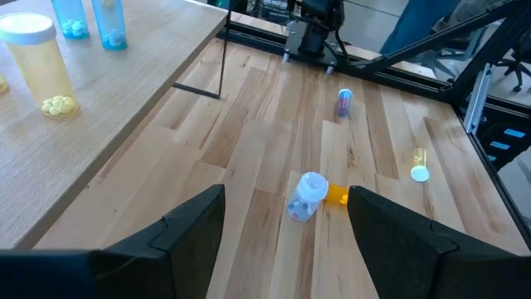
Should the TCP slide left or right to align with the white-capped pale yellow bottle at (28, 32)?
left

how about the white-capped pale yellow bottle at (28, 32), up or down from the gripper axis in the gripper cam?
up

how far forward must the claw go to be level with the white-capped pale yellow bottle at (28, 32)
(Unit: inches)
2.6

